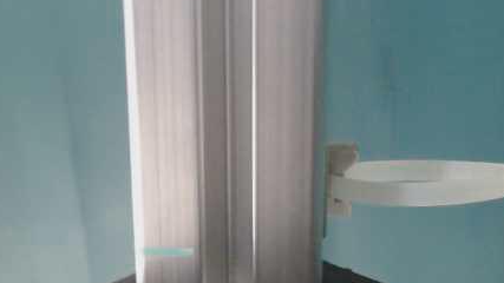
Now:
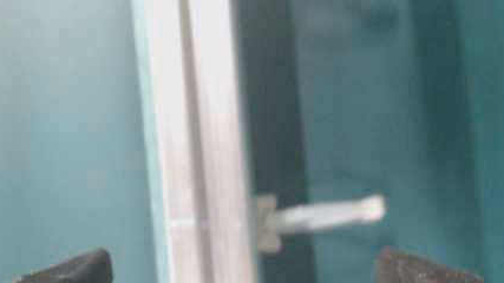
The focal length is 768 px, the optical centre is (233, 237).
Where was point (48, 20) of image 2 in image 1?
out of view
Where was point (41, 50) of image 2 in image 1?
out of view
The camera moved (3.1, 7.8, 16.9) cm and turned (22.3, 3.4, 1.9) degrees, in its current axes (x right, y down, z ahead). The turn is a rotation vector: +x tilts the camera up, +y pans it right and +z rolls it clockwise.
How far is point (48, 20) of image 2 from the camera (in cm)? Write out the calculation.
Match in image 1: out of view, so can't triangulate
Depth ≈ 31.6 cm
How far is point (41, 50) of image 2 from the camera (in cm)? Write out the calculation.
Match in image 1: out of view, so can't triangulate
Depth ≈ 31.5 cm
